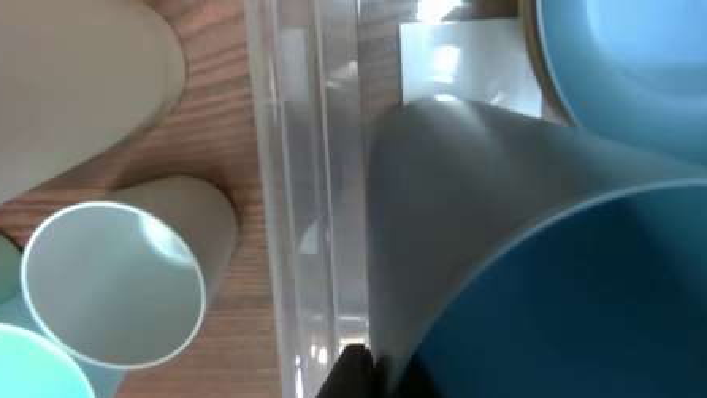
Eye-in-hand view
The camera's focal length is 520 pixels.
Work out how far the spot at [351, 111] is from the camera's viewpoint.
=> Close to 27.0 centimetres.
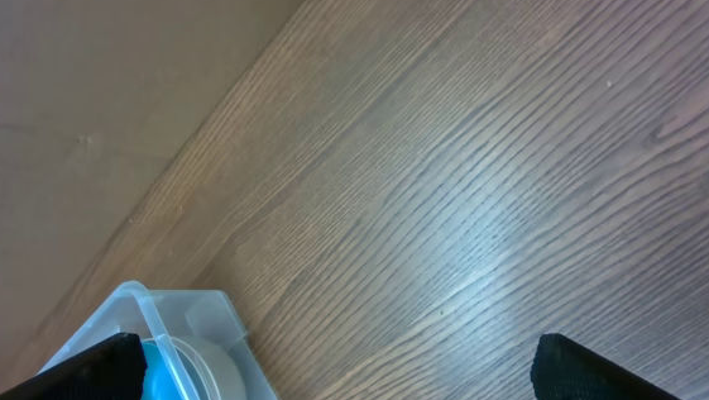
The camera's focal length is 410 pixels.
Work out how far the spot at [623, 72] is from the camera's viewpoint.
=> Close to 36.1 centimetres.
